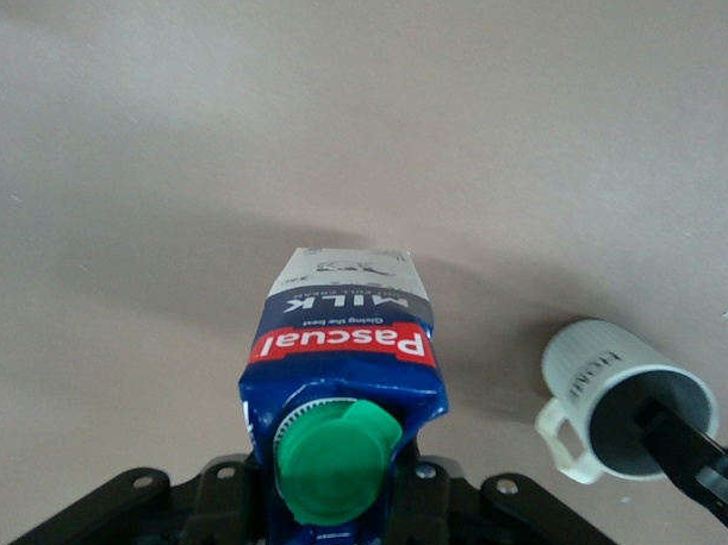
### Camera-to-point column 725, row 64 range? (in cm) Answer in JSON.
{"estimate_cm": 32.0}

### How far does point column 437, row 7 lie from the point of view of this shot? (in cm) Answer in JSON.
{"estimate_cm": 32.5}

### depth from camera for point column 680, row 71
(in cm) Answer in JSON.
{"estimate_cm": 32.3}

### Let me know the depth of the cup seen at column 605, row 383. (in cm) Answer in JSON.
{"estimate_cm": 27.8}

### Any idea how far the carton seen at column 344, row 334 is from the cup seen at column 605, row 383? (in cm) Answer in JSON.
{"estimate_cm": 20.9}

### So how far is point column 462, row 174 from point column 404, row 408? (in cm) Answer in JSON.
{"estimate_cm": 25.7}

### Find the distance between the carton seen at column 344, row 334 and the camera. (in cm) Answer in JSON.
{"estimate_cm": 14.7}

